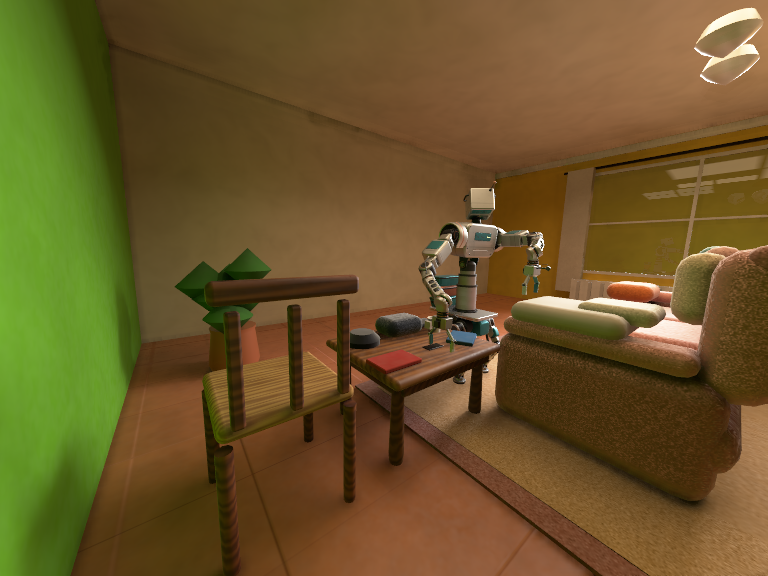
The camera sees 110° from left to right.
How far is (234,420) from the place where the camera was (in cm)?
79.4

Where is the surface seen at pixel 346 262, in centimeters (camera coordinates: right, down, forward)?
(-58.9, -40.0, 426.7)

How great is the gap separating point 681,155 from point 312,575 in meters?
6.406

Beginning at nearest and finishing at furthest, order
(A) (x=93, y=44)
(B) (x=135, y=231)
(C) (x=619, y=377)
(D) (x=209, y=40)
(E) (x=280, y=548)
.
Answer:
1. (E) (x=280, y=548)
2. (C) (x=619, y=377)
3. (A) (x=93, y=44)
4. (D) (x=209, y=40)
5. (B) (x=135, y=231)

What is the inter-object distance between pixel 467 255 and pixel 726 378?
1320 millimetres

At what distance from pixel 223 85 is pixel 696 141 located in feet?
21.063

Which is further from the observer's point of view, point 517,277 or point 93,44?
point 517,277

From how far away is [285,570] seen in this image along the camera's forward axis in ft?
2.913

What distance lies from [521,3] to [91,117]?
2992 millimetres

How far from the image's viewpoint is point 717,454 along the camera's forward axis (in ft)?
3.472

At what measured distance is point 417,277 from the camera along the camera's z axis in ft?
17.267

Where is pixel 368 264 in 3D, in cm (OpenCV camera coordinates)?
(-25.8, -39.1, 452.6)

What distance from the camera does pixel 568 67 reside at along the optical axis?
8.787ft

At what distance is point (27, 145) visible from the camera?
83.6 centimetres

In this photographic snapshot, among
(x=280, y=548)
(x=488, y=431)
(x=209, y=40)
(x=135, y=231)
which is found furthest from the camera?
(x=135, y=231)

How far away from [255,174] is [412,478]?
138.77 inches

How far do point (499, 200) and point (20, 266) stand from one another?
7.045 metres

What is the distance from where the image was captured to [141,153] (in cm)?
270.0

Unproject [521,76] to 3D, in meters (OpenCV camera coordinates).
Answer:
(1.432, -2.202, 2.831)

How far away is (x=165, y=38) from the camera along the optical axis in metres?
2.408

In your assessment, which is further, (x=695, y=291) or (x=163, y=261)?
(x=163, y=261)

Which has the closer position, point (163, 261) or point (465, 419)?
point (465, 419)

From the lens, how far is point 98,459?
122.1cm
